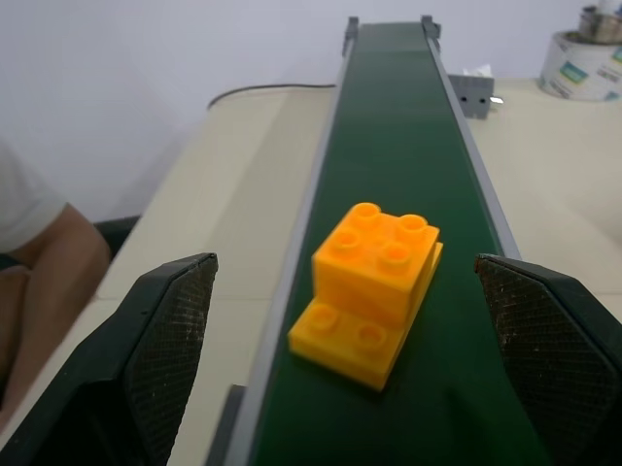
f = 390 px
The yellow-orange block located at (373, 290) has a width of 3 cm.
